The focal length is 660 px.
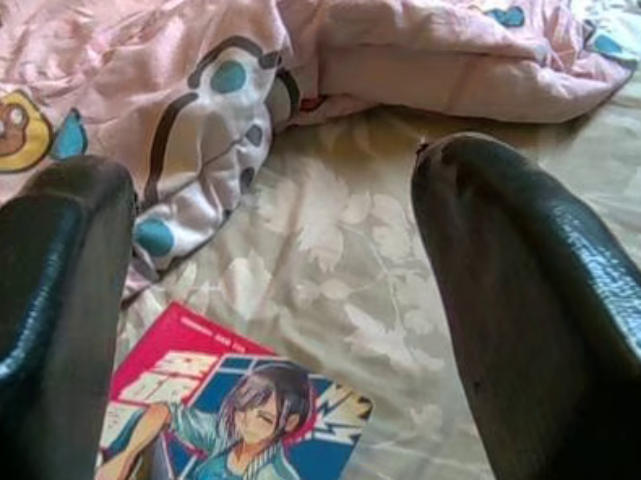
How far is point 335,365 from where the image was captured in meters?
0.405

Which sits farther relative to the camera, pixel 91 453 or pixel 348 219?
pixel 348 219

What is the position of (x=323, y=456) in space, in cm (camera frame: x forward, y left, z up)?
(35.8, -0.1, -12.0)

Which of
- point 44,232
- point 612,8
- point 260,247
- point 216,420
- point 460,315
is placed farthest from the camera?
point 612,8

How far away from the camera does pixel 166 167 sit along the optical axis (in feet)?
1.463

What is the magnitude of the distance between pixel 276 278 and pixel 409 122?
19.3cm

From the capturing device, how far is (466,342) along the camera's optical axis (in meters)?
0.087

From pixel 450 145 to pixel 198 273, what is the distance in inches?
14.39

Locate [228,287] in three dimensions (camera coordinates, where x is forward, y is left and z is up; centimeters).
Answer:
(43.6, 6.4, -3.2)

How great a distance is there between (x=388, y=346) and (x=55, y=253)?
0.370 meters

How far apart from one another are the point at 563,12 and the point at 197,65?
14.97 inches

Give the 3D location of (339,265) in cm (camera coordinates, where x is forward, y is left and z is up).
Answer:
(45.8, -1.2, -1.8)

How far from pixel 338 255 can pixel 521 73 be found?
8.43 inches

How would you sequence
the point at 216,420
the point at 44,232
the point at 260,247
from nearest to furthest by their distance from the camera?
the point at 44,232 → the point at 216,420 → the point at 260,247

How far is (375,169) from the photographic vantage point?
0.518 m

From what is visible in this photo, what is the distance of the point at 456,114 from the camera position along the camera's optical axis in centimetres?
54.2

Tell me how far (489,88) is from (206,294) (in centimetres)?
28.0

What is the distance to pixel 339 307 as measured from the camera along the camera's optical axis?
0.436 meters

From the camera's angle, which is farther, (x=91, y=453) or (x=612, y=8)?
(x=612, y=8)

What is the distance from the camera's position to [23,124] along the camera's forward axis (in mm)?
462

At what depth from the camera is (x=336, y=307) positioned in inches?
17.14

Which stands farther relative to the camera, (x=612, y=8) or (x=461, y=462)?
(x=612, y=8)

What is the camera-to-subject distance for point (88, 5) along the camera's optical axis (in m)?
0.585
